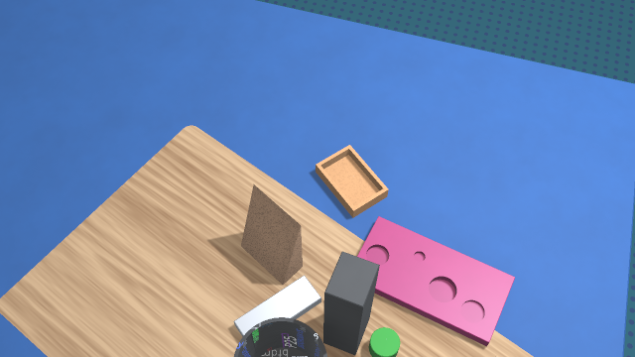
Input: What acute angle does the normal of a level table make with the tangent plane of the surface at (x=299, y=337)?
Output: about 2 deg
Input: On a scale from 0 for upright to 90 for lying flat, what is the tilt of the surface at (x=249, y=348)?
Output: about 2 deg
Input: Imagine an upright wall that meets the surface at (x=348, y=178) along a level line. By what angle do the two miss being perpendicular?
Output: about 0 deg
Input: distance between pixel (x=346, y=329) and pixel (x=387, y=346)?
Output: about 0.065 meters
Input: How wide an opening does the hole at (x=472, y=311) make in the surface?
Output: about 0.025 meters
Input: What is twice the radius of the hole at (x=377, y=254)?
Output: about 0.026 meters
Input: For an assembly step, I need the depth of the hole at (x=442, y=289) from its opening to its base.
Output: about 0.009 meters
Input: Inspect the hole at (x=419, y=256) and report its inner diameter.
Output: about 0.013 meters
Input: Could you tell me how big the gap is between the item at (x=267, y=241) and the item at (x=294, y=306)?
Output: about 0.008 meters
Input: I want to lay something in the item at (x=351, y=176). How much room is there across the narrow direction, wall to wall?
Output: about 0.042 meters
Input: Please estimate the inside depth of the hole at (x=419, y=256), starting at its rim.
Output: about 0.005 meters
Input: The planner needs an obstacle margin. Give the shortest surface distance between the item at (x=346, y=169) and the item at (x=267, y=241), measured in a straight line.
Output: about 0.085 meters
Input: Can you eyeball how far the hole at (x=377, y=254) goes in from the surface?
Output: about 0.006 meters
